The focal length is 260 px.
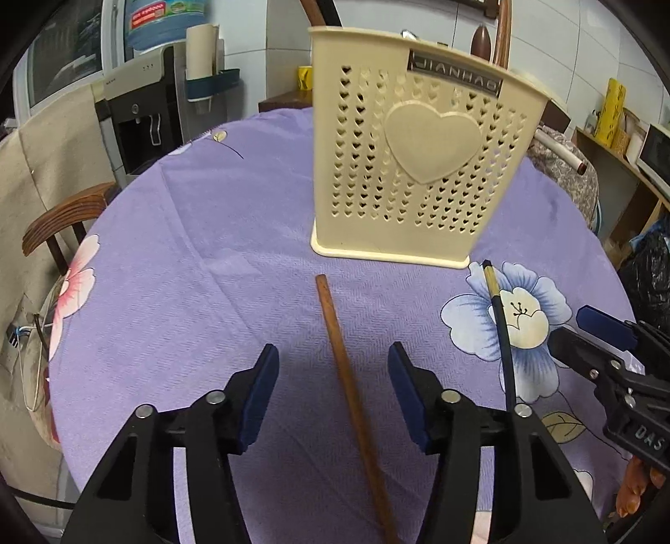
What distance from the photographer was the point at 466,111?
10.1 cm

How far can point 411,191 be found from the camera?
148 millimetres

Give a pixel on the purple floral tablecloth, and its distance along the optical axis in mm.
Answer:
[201, 251], 189 mm

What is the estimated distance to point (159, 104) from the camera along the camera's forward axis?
44.8 cm

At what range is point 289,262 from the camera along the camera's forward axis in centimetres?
18.7

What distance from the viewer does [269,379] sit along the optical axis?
101mm

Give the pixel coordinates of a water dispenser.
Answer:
[143,105]

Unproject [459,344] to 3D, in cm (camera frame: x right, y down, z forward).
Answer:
(8.2, 4.1, 15.0)

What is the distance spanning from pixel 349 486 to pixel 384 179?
0.559 feet

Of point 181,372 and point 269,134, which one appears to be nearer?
point 181,372

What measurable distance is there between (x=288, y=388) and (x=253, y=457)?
43 mm

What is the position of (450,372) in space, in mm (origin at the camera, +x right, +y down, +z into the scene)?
(70, 55, 138)

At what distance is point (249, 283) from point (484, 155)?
0.570ft

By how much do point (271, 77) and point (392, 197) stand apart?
81.4 centimetres

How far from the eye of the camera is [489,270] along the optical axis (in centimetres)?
19.1

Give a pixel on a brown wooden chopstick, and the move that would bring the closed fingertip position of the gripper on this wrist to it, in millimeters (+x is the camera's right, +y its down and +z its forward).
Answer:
(352, 389), offset (10, 24, -1)

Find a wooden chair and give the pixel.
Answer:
[63,222]

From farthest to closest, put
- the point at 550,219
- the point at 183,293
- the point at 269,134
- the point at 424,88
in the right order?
the point at 269,134, the point at 550,219, the point at 183,293, the point at 424,88

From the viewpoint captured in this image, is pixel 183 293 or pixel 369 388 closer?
pixel 369 388

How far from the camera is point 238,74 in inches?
21.94

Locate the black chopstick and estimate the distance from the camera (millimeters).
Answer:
(501, 322), 158 millimeters

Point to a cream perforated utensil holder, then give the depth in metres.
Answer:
[415, 168], 0.134 metres

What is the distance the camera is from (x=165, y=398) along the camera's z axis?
0.371ft
